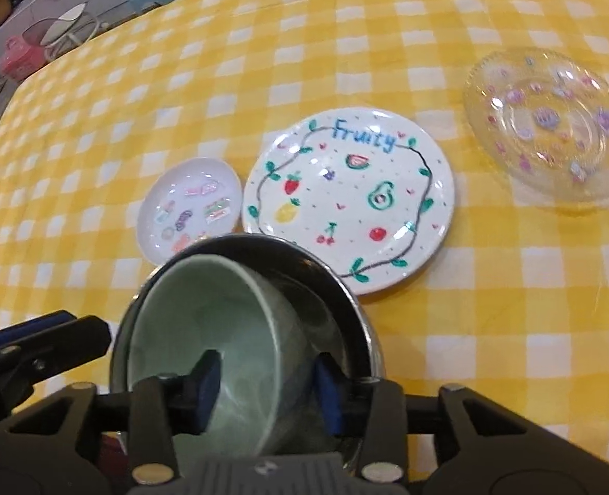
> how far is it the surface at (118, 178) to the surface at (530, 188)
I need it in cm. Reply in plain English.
Straight-line distance, the surface at (118, 178) to the surface at (530, 188): 35.7 centimeters.
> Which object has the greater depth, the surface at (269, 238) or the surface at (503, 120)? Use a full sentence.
Of the two, the surface at (269, 238) and the surface at (503, 120), the farther is the surface at (503, 120).
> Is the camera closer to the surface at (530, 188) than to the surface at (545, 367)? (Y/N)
N
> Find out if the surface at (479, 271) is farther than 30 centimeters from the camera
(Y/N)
N
